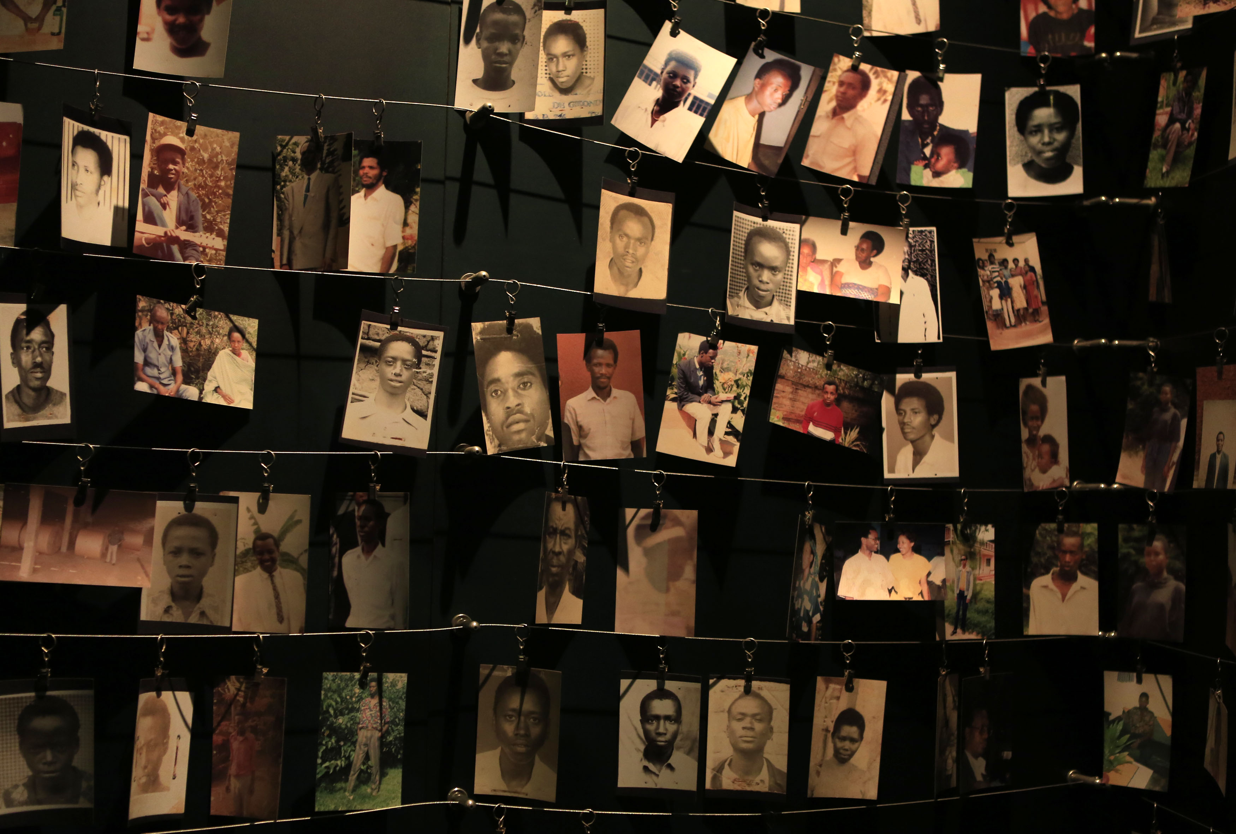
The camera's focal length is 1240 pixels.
<question>Range to the black and white portrait photo at pixel [94, 182]? (in cm) Reply in plain English.</question>
<answer>129 centimeters from the camera.</answer>
<question>How far from the black and white portrait photo at pixel [94, 182] is the point at [132, 573]? (in cm) Reply in plain English.</question>
<answer>Close to 41 centimeters.</answer>
<question>Can you tell how far the hanging photograph at pixel [185, 193] is from the camera? (in cm) Reply in plain English.</question>
<answer>Its depth is about 132 centimeters.</answer>
<question>How far does the camera sit from the point at [132, 573]? (in cm) Reply in plain English.</question>
<answer>Close to 129 centimeters.</answer>
<question>Camera-to-point at [662, 205] range? (in cm) Reply in plain English.</question>
<answer>About 148 centimeters from the camera.</answer>
<question>Quick check: how far is the hanging photograph at pixel [185, 193] from the point at [182, 415]? (in cm) Reply in plain English.</question>
<answer>approx 24 centimeters</answer>
